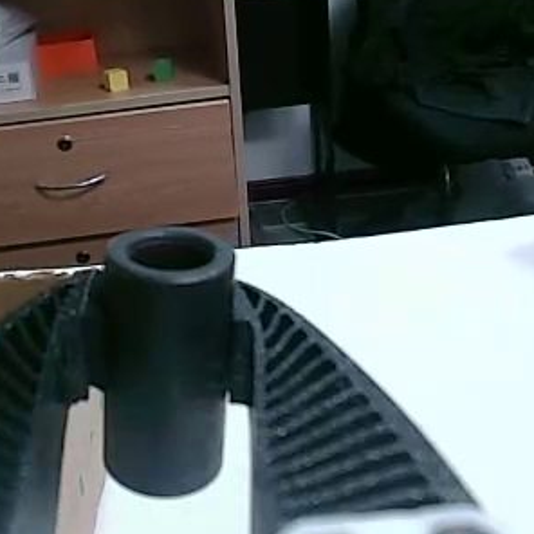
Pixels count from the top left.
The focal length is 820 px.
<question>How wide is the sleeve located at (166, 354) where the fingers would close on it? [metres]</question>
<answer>Probably around 0.020 m.</answer>
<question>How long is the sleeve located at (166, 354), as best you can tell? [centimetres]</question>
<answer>4.2 cm.</answer>
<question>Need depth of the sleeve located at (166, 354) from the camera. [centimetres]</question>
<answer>Its depth is about 12.3 cm.</answer>
